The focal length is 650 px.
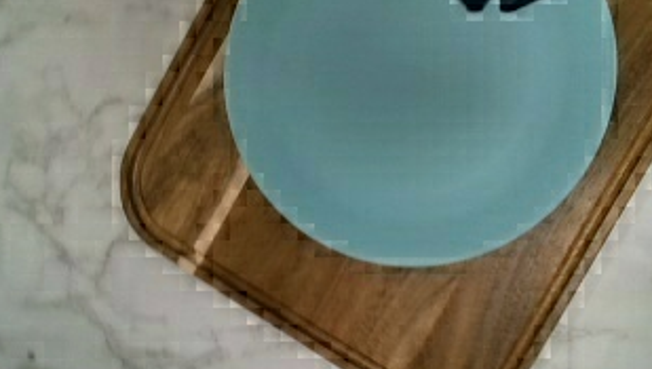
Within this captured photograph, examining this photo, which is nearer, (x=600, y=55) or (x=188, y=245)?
(x=600, y=55)

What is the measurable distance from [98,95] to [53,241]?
115mm

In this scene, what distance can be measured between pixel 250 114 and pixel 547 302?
234 millimetres

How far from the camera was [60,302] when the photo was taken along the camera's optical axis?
50.5 centimetres

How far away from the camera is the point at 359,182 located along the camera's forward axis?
0.438 meters

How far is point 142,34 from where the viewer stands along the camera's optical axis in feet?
1.636

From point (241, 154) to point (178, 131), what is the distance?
2.53 inches

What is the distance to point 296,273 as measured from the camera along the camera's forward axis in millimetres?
457

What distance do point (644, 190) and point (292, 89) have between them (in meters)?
0.245

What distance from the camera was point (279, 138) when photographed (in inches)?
17.62

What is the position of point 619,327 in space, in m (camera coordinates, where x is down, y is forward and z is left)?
(0.094, 0.419, -0.192)

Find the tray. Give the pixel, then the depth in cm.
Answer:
(363, 332), 44.6 cm

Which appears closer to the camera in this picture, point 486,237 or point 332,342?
point 486,237

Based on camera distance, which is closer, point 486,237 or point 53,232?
point 486,237

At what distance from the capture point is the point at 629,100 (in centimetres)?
40.8

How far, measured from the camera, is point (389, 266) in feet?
1.452

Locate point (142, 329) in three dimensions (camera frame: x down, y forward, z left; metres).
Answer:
(0.106, 0.490, 0.134)

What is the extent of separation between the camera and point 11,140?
51.8 cm
